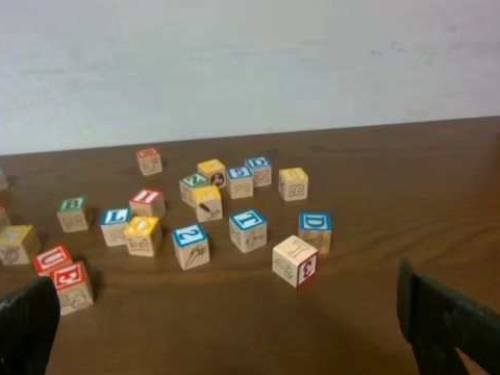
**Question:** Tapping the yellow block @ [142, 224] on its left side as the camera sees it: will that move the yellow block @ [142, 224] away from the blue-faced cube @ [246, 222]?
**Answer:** No.

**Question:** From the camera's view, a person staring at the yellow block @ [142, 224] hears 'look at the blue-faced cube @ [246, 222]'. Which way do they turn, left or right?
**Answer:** Right.

